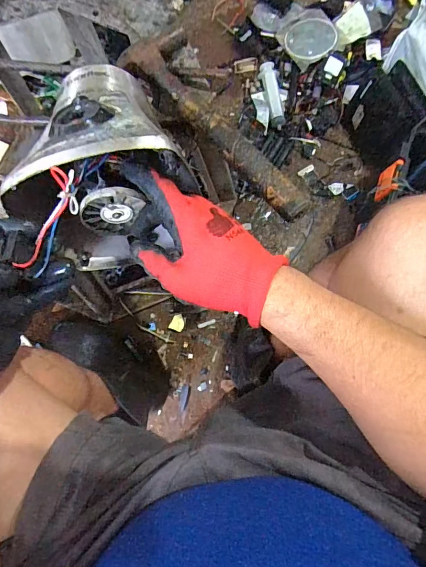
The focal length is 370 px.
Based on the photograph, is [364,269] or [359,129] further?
[359,129]

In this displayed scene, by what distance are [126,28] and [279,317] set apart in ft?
1.52

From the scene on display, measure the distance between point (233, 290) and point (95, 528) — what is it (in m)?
0.23

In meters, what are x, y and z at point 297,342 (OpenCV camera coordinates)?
(0.067, 0.047, 0.295)

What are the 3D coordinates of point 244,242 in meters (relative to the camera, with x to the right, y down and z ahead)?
(0.027, -0.035, 0.310)

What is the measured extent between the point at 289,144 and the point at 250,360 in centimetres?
49.0

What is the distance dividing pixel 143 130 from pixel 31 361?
0.974ft

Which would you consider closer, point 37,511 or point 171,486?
point 37,511

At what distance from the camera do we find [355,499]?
30.2 centimetres

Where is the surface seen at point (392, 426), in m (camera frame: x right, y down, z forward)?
(0.131, 0.104, 0.272)

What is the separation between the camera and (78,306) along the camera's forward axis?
761 mm

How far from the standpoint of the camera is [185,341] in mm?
786

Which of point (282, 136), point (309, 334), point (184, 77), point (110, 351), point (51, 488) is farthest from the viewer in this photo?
point (282, 136)

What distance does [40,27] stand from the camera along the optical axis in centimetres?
71.9

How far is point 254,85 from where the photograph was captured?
2.827 feet

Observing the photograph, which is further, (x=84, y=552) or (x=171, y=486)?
(x=171, y=486)

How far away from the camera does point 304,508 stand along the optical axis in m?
0.32

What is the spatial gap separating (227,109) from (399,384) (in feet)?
2.52

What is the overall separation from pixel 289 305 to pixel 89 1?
50.9 centimetres

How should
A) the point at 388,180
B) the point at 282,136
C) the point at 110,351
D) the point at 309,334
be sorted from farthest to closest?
the point at 282,136 → the point at 110,351 → the point at 388,180 → the point at 309,334

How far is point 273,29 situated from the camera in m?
0.87

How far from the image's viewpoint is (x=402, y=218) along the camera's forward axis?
1.109 ft

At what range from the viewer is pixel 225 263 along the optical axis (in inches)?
11.76
